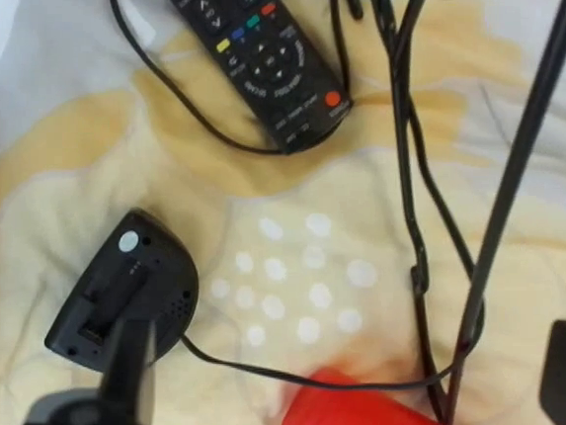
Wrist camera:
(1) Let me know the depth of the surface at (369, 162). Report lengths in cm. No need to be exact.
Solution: 45 centimeters
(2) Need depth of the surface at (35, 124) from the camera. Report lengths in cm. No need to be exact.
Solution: 44 centimeters
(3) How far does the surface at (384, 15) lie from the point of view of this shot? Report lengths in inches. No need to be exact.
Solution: 17 inches
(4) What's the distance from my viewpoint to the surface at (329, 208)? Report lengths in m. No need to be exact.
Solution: 0.45 meters
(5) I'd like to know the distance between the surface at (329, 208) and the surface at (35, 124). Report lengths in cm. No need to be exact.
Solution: 19 centimeters
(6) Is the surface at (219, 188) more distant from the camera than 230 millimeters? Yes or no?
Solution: yes
